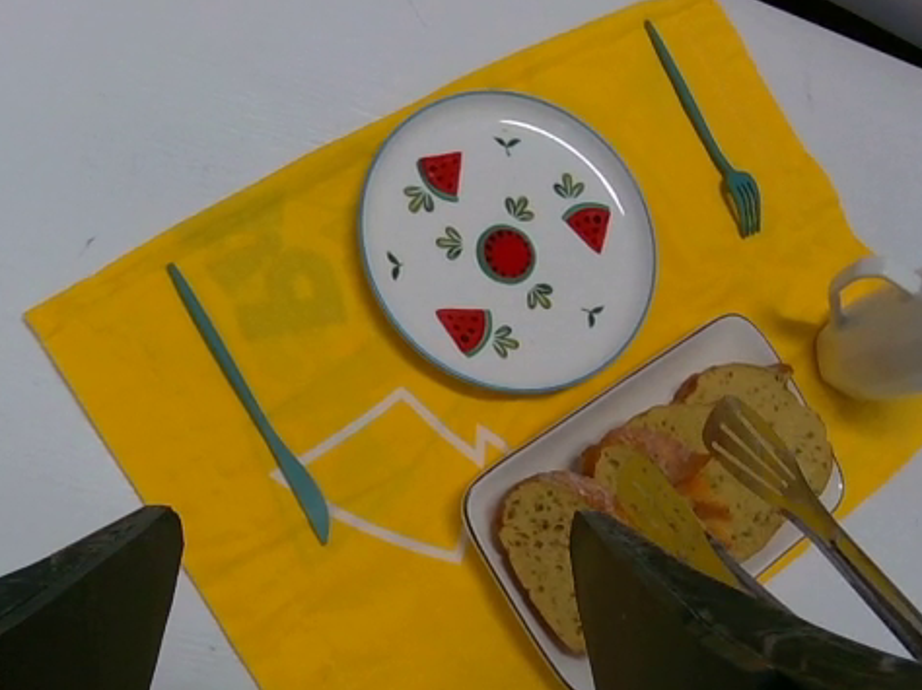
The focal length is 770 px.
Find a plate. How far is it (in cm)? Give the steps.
Location: (506, 238)
Edges: (507, 94), (507, 391)
Span in pixels = 391 − 94 = 297 px
True span ≈ 20.6 cm
Distance = focal length × true span ÷ span in pixels = 770 × 20.6 ÷ 297 = 53.4 cm
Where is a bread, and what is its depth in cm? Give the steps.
Location: (541, 506)
Edges: (535, 609), (570, 472)
Span in pixels = √((570 − 535)² + (609 − 472)²) = 141 px
True span ≈ 8.3 cm
Distance = focal length × true span ÷ span in pixels = 770 × 8.3 ÷ 141 = 45.3 cm
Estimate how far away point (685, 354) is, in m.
0.503
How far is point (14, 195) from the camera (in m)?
0.441
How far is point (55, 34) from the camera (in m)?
0.461
